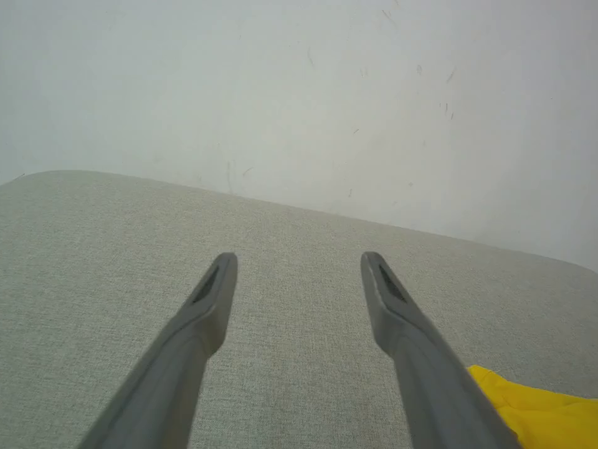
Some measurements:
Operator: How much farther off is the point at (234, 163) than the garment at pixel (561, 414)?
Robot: Estimated 42 cm.
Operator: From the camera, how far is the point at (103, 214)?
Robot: Maybe 38 cm.
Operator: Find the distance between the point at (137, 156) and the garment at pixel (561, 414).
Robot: Roughly 72 cm.
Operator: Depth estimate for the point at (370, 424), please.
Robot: Estimated at 21 cm.
